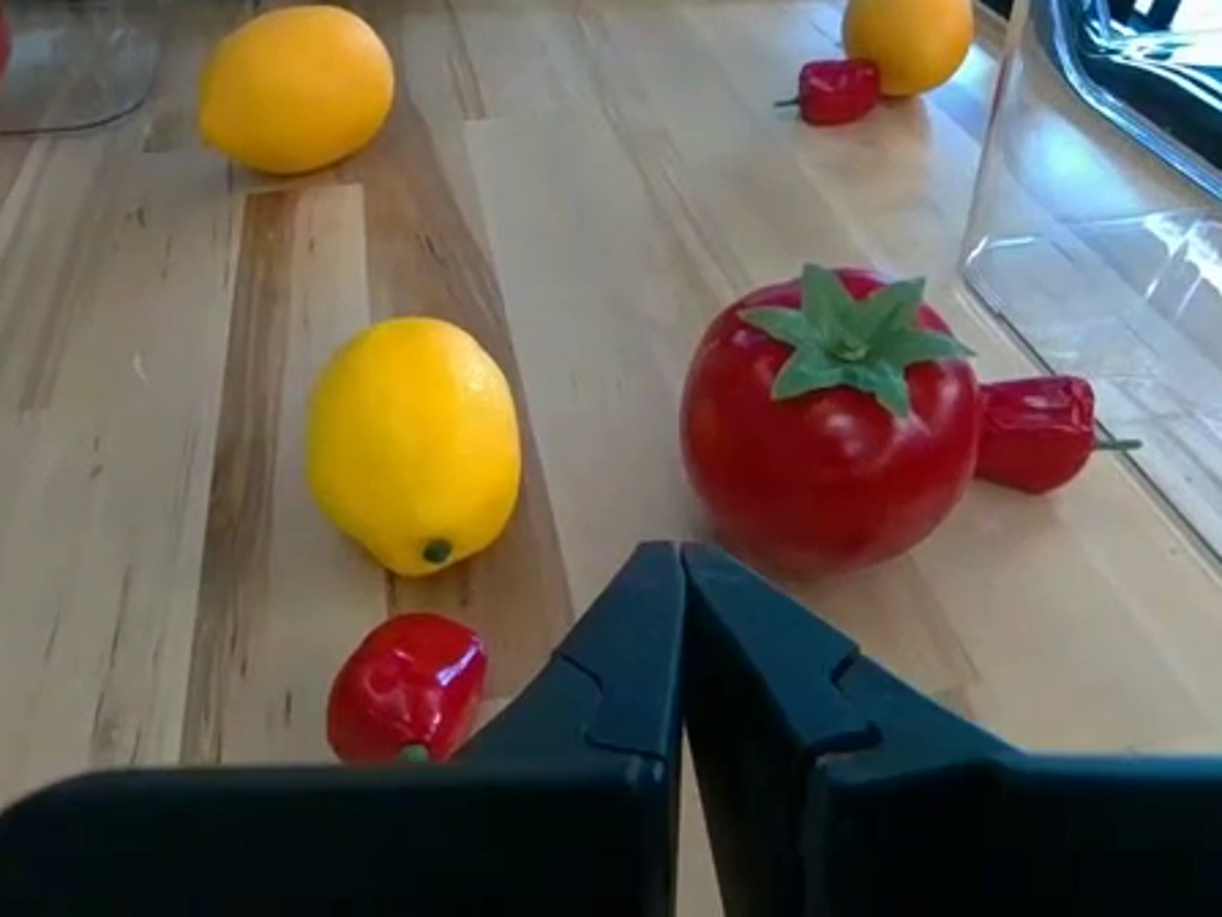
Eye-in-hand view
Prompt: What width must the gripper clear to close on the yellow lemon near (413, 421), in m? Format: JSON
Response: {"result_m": 0.048}

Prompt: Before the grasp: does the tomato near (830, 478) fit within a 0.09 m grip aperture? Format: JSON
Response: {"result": true}

